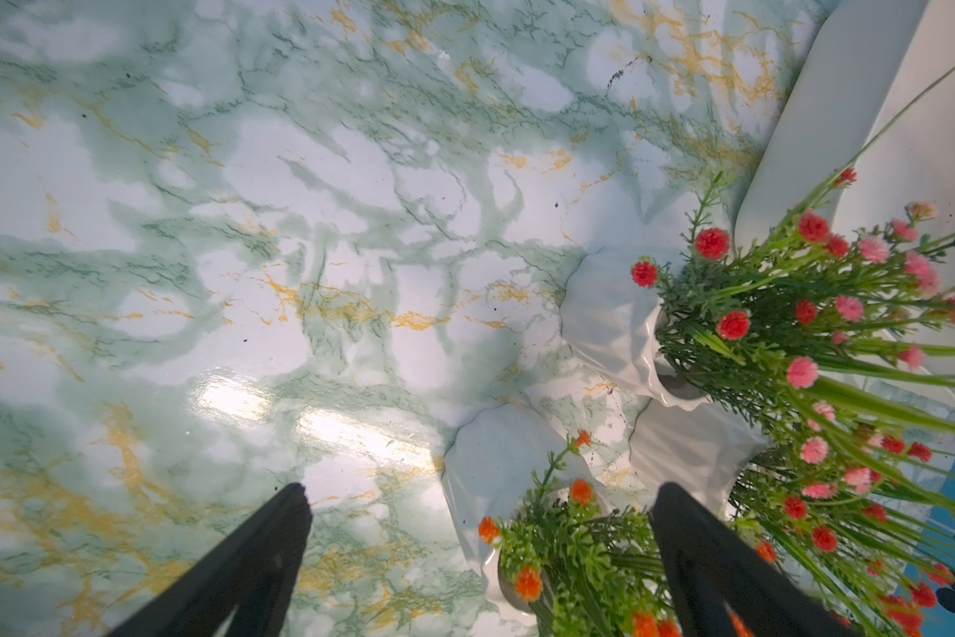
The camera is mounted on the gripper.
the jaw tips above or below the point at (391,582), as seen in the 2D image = above
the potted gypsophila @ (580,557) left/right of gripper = right
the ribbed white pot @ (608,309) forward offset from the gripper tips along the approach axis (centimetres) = 12.9
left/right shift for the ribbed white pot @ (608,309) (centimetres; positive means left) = -8.2
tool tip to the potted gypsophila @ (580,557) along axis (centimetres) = 1.7
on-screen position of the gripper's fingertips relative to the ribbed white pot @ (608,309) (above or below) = below
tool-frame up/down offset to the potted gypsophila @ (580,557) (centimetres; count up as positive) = -5.4
